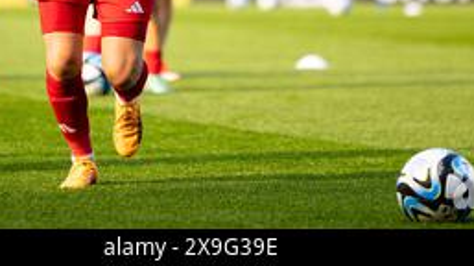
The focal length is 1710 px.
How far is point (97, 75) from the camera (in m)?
12.609
